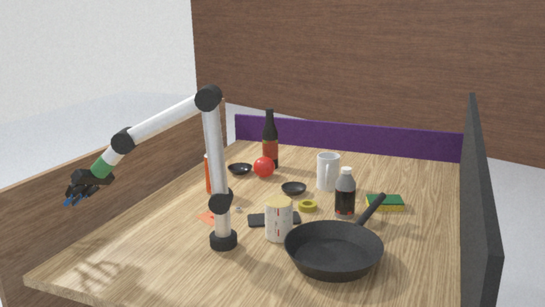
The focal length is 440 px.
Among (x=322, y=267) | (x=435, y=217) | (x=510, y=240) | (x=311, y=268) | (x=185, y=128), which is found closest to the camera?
(x=311, y=268)

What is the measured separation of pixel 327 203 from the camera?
4.468 feet

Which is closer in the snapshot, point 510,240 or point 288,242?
point 288,242

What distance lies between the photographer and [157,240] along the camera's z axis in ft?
3.828

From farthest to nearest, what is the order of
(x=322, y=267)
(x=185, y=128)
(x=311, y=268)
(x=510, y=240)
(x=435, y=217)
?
(x=510, y=240) → (x=185, y=128) → (x=435, y=217) → (x=322, y=267) → (x=311, y=268)

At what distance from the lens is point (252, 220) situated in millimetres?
1249

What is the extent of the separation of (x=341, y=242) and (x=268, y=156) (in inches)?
22.55

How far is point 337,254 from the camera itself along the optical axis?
3.537 ft

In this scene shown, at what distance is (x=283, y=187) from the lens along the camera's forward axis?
144.3cm

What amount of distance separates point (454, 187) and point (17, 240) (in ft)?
4.272

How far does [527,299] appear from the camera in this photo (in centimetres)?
203.1

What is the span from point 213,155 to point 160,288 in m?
0.323

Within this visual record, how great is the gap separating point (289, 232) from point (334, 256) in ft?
0.416

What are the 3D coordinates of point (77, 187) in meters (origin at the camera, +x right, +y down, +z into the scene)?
(-0.494, 0.085, 1.102)

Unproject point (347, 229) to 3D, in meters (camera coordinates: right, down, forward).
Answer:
(0.198, 0.201, 1.147)

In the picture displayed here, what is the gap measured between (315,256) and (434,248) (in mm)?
307

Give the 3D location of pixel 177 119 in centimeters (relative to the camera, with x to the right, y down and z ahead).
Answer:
(-22.2, -8.0, 101.6)

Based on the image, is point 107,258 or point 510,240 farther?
point 510,240

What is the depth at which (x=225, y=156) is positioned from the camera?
1802mm

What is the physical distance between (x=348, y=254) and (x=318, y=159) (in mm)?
427

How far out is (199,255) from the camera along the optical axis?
109.3 cm

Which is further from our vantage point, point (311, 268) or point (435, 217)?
point (435, 217)

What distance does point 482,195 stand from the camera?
2.486 ft
